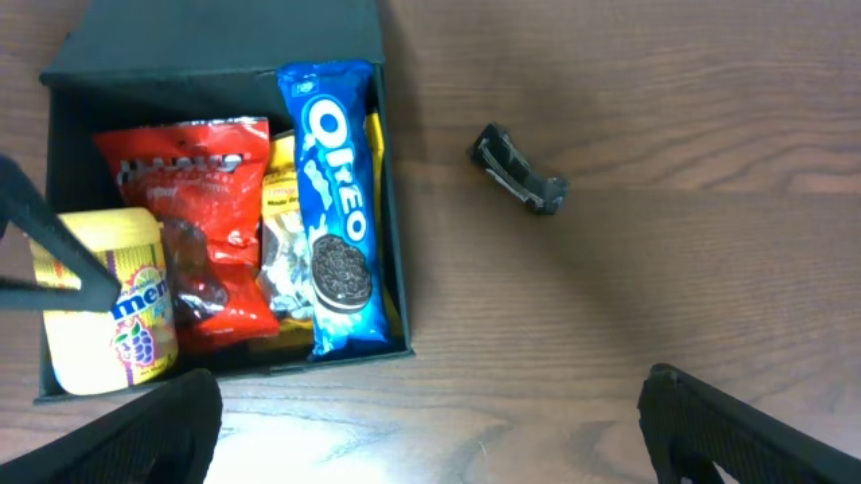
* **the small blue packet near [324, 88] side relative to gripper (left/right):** left
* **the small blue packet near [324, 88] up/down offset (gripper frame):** 4.6 cm up
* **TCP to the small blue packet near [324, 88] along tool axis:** 19.7 cm
